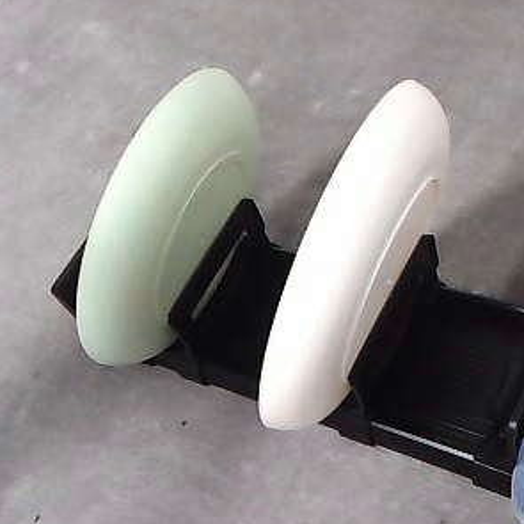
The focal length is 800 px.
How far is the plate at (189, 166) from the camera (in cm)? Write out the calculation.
True span ≈ 18.6 cm
Edges: (90, 355), (237, 82)
Apparent span = √((237 - 90)² + (355 - 82)²) = 310 px
Distance from the camera = focal length × true span / apparent span = 800 × 18.6 / 310 = 48.0 cm
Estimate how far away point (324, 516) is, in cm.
48.7
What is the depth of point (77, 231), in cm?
70.1
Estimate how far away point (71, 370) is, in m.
0.620
